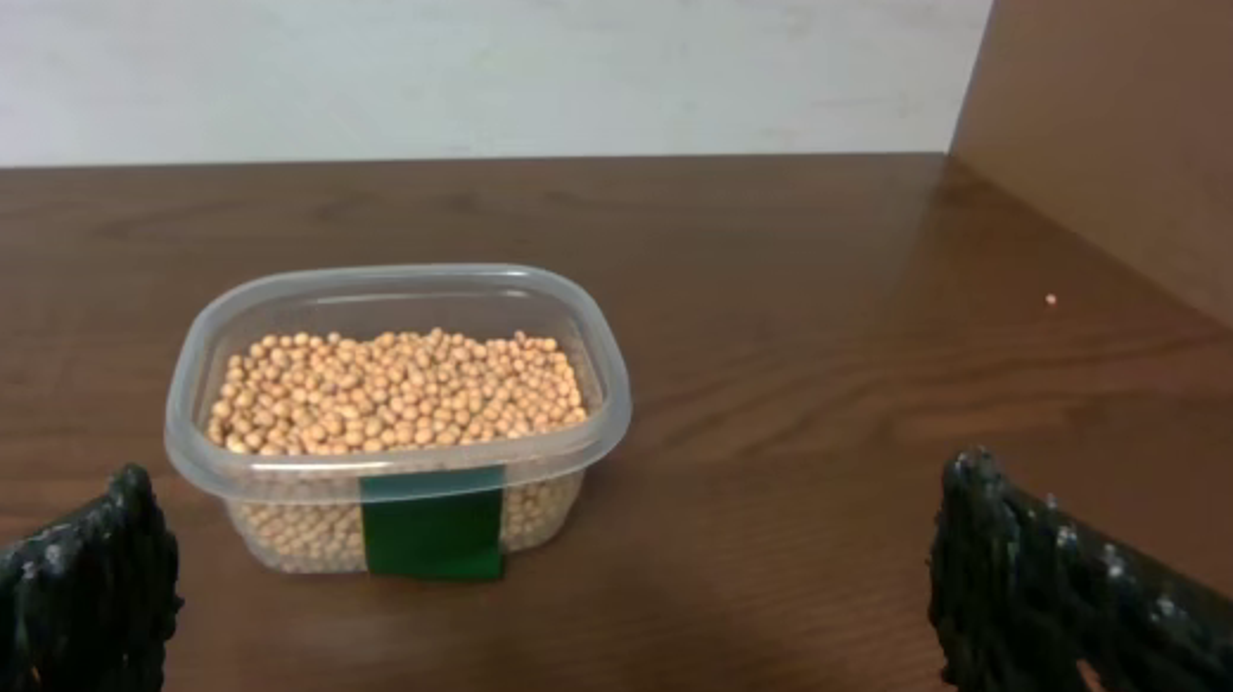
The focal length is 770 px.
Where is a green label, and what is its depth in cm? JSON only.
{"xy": [432, 536], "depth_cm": 26.2}
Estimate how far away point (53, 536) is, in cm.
7.8
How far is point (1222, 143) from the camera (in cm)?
47.2
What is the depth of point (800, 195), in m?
0.591
